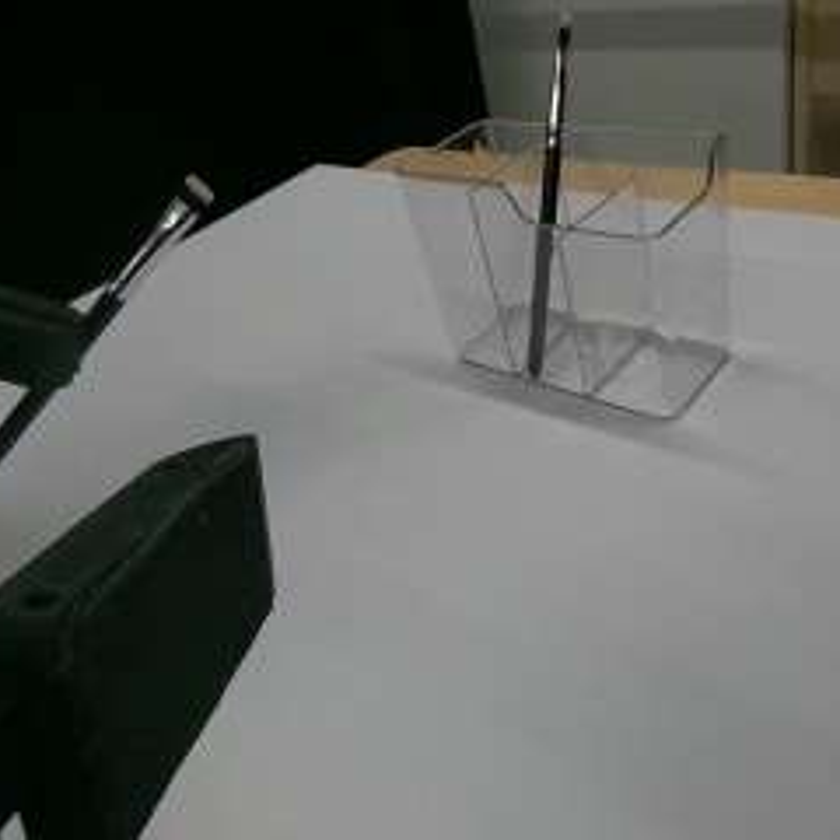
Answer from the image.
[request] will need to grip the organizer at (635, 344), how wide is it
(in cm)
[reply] 13.3 cm
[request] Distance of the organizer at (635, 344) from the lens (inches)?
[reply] Depth: 11.9 in.
